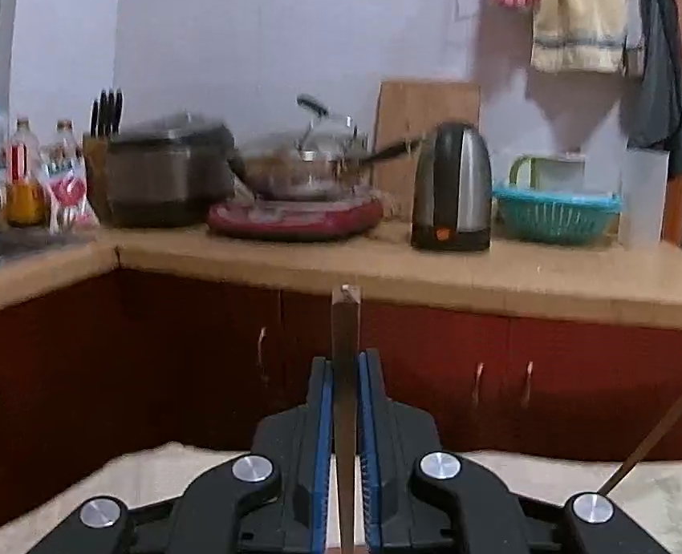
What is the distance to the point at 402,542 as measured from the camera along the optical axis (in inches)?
2.73

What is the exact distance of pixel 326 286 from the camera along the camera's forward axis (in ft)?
2.461

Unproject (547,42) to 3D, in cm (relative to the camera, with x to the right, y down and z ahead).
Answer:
(48.7, -54.5, 98.6)

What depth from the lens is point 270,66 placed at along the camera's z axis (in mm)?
1287

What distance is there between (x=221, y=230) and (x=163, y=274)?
150 millimetres

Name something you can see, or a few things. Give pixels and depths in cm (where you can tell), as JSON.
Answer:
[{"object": "chopstick", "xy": [343, 430]}, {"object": "kettle", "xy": [454, 190], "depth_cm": 80.9}]

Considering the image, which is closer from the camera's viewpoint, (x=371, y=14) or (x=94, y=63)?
(x=371, y=14)

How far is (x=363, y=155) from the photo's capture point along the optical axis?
92.2cm

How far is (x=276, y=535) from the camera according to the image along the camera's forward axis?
71 mm

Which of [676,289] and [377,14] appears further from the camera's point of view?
[377,14]

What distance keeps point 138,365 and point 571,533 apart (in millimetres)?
1009

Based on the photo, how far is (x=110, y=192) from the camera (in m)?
1.010

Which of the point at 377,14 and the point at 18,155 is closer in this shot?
the point at 18,155

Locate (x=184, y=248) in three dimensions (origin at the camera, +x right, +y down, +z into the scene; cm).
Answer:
(-28.5, -4.9, 86.6)

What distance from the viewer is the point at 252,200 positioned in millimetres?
1039

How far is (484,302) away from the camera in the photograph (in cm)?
67.8

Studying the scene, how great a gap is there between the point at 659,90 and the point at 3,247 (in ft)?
4.774

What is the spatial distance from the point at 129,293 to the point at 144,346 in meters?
0.112
